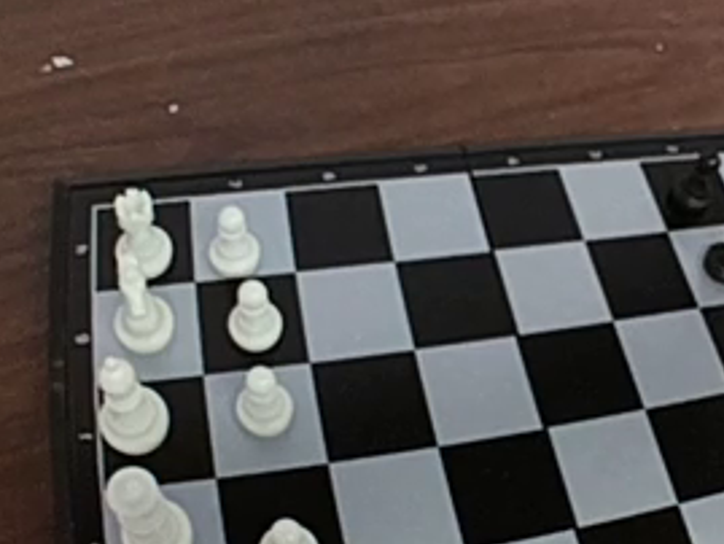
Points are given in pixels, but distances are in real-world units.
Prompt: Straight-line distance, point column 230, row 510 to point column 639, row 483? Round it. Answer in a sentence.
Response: The 3D distance between point column 230, row 510 and point column 639, row 483 comes to 12 cm.

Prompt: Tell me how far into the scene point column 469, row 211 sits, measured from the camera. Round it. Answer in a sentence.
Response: From the lens, point column 469, row 211 is about 30 cm away.

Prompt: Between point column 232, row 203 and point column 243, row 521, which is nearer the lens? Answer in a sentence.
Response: Looking at point column 243, row 521 and point column 232, row 203, the camera sits closer to point column 243, row 521.

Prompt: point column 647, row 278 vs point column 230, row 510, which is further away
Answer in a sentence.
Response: In terms of distance to the camera, between point column 647, row 278 and point column 230, row 510 the larger belongs to point column 647, row 278.

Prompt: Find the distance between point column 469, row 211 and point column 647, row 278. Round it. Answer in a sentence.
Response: Measured in 3D, the distance from point column 469, row 211 to point column 647, row 278 is 6 cm.

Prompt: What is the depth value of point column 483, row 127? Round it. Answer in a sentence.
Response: The camera is separated from point column 483, row 127 by 34 cm.

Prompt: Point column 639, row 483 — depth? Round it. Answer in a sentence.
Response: Along the camera's viewing axis, point column 639, row 483 is 25 cm out.

